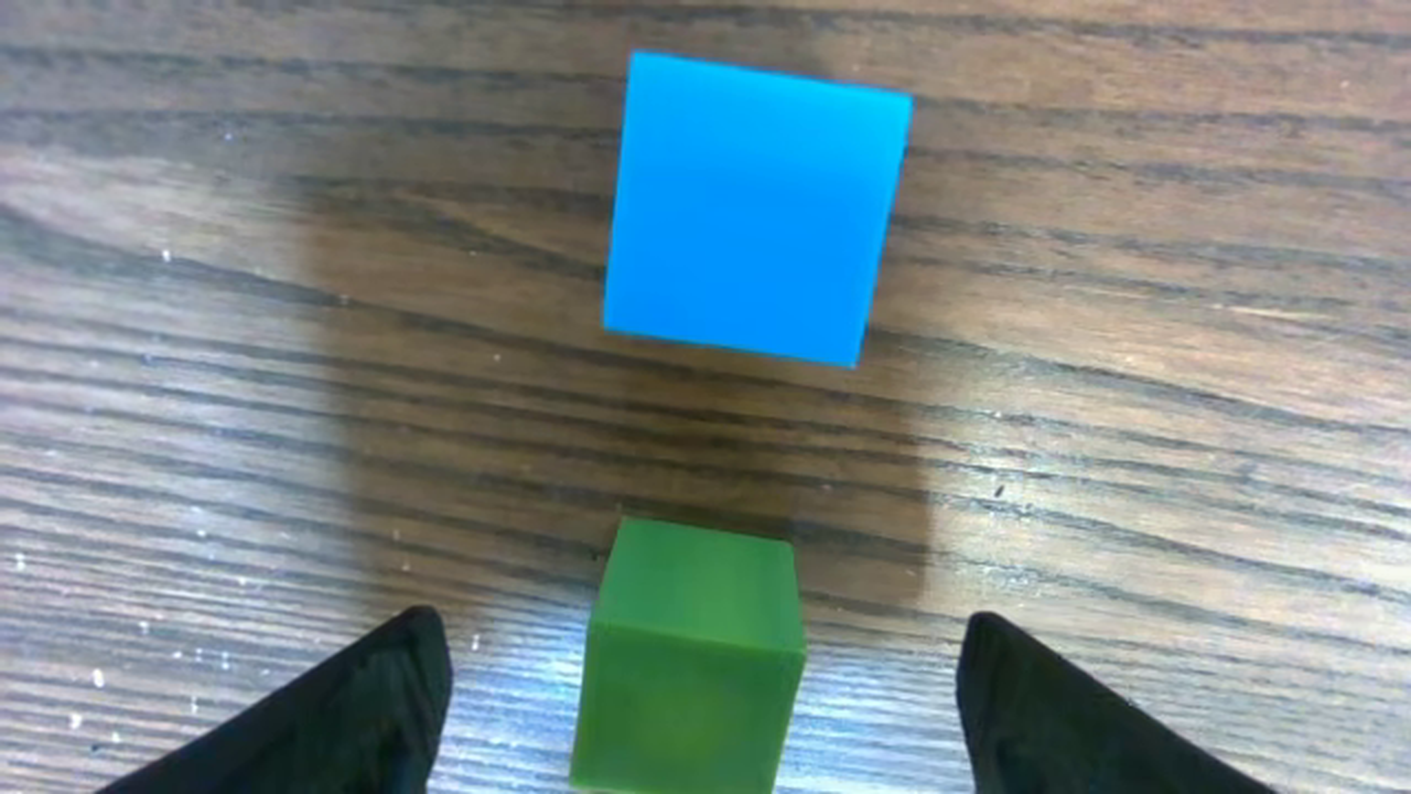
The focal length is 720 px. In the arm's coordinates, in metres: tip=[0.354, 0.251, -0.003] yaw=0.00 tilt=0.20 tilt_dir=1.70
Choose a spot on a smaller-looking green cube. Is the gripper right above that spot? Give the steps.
Smaller-looking green cube: pixel (693, 658)
Spot straight below the gripper: (704, 626)
Error right in the image ≈ 0.000 m
Error up in the image ≈ 0.005 m, after correcting for the viewing angle (in raw pixels, the point is below the landing spot)
Image right, in the arm's axes = (cos(yaw), sin(yaw)) = (cos(0.00), sin(0.00)) = (1.000, 0.000)
Image up, in the arm's axes = (-sin(yaw), cos(yaw)) = (0.000, 1.000)
Move = error right × image right + error up × image up = 0.000 × (1.000, 0.000) + 0.005 × (0.000, 1.000) = (0.000, 0.005) m
New position = tip + move = (0.354, 0.251) + (0.000, 0.005) = (0.354, 0.256) m
Length of the move = √(0.000² + 0.005²) = 0.005 m
Lined up (within 0.02 m)? 0.005 < 0.02, so yes
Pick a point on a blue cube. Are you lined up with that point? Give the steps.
Blue cube: pixel (757, 204)
Spot straight below the gripper: (704, 626)
Error right in the image ≈ 0.005 m
Error up in the image ≈ 0.056 m
Image right, in the arm's axes = (cos(yaw), sin(yaw)) = (cos(0.00), sin(0.00)) = (1.000, 0.000)
Image up, in the arm's axes = (-sin(yaw), cos(yaw)) = (0.000, 1.000)
Move = error right × image right + error up × image up = 0.005 × (1.000, 0.000) + 0.056 × (0.000, 1.000) = (0.005, 0.056) m
New position = tip + move = (0.354, 0.251) + (0.005, 0.056) = (0.359, 0.307) m
Length of the move = √(0.005² + 0.056²) = 0.056 m
Lined up (within 0.02 m)? 0.056 ≥ 0.02, so no
